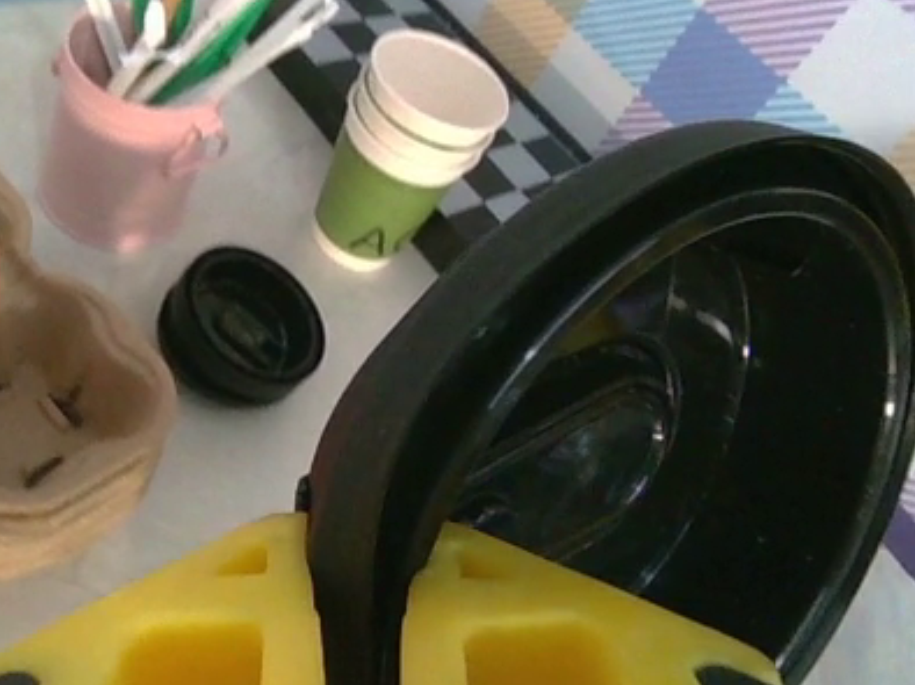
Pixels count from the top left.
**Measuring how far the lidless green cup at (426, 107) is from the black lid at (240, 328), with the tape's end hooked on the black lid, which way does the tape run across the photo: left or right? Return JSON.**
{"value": "right"}

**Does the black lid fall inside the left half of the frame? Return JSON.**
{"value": "yes"}

